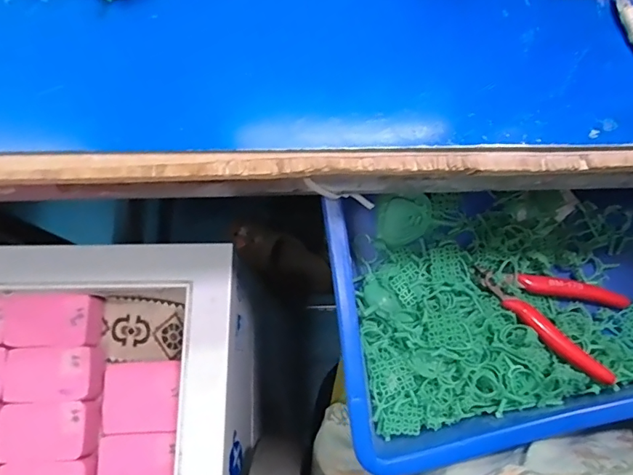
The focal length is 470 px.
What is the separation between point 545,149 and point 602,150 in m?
0.030

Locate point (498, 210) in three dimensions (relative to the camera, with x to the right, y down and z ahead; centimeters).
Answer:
(15.0, -2.1, 37.6)

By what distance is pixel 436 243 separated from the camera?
363 mm

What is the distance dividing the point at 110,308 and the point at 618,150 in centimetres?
42.3

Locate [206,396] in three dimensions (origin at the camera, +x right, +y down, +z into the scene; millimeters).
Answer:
(-89, 129, 377)

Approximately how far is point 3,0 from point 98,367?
29.0cm

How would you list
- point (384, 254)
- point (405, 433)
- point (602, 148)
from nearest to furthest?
1. point (602, 148)
2. point (405, 433)
3. point (384, 254)

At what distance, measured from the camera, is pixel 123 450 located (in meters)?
0.388

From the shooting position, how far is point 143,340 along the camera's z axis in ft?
1.427

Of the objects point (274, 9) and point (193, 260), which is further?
point (193, 260)

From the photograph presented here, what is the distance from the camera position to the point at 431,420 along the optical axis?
324 millimetres

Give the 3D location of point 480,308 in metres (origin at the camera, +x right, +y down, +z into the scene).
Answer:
(0.126, 0.055, 0.346)

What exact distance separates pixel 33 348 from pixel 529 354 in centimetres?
40.9

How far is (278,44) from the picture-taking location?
335 millimetres

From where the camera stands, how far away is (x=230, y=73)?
344 millimetres

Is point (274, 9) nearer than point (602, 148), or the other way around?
point (602, 148)

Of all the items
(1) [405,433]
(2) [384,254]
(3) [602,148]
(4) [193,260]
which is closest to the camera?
(3) [602,148]

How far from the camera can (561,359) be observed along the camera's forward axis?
329 millimetres

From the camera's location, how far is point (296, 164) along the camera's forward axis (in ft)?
0.850

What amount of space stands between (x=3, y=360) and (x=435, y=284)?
373 millimetres

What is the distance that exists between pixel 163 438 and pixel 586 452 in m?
0.319

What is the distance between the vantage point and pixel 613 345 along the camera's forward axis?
1.124 ft
